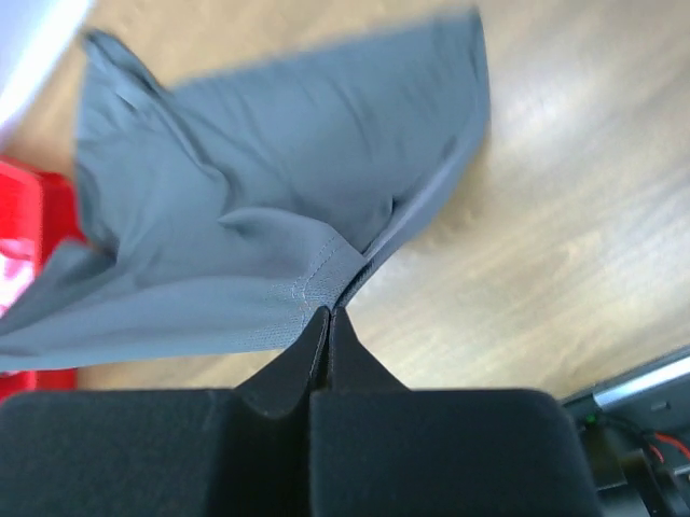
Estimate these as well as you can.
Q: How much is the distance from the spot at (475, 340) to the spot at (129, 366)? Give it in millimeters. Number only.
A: 513
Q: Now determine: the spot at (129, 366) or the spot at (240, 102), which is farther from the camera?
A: spot at (129, 366)
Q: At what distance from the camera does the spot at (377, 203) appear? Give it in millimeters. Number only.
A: 423
